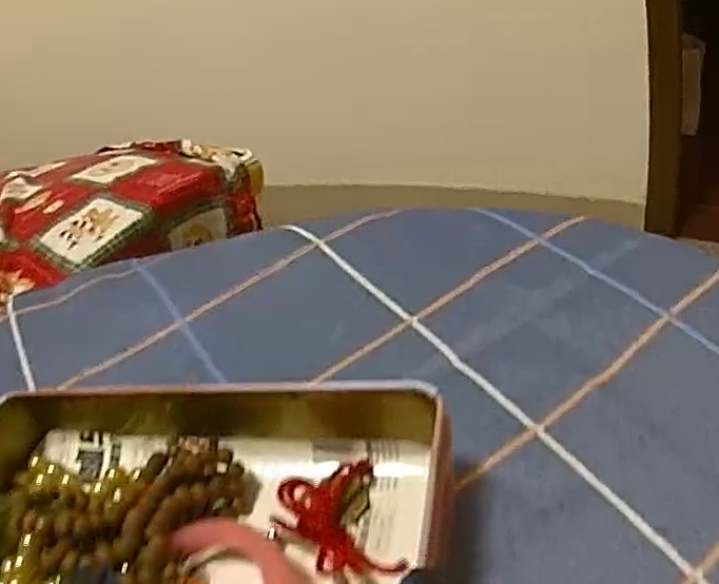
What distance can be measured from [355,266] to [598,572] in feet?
0.703

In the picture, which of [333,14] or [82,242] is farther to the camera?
[333,14]

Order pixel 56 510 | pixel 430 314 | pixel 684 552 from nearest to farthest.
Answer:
pixel 684 552 → pixel 56 510 → pixel 430 314

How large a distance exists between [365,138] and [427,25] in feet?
1.055

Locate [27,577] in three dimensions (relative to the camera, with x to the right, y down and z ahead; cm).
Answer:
(-12.8, 10.9, 20.9)

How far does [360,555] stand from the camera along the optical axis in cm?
21.2

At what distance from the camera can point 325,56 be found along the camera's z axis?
4.521 ft

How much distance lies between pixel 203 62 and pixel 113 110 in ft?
1.065

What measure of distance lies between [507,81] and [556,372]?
1.155 m

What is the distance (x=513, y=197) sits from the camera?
1.459m

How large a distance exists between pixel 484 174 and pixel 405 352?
1219 mm

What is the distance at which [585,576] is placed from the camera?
196 mm

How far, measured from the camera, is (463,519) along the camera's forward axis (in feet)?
0.736

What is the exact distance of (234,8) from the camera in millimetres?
1357

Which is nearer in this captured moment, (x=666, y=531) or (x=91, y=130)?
(x=666, y=531)

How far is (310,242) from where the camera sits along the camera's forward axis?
1.262 feet

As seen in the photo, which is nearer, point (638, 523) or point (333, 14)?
point (638, 523)

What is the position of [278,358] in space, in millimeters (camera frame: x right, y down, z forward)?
(-40, 33, 314)

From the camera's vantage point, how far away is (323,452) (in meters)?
0.250

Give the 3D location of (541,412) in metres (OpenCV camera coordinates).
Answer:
(0.076, 0.047, 0.258)

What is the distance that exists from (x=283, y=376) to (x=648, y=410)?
168 millimetres

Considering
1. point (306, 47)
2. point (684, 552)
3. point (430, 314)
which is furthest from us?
point (306, 47)

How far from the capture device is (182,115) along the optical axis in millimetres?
1569
